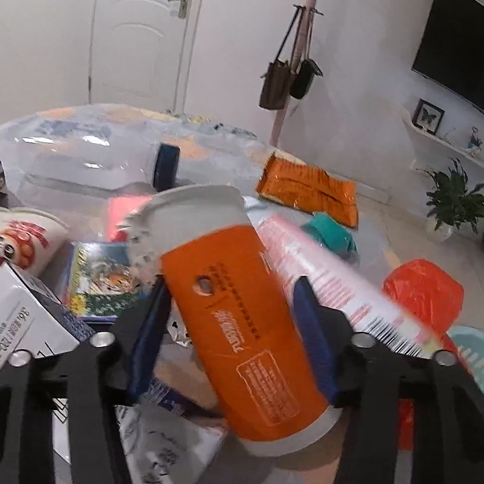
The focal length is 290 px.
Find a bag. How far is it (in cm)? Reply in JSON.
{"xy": [278, 77], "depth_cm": 125.5}
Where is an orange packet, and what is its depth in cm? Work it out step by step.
Position in the image: (307, 189)
Edge pixels: (262, 173), (356, 204)
Size in the image = √((356 - 262)² + (204 - 173)²) = 99 px
Real size ≈ 10.6 cm
Depth = focal length × real size / size in the image = 290 × 10.6 / 99 = 31.1 cm
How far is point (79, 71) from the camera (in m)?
1.792
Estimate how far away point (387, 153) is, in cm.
162.3
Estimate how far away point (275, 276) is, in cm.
11.6
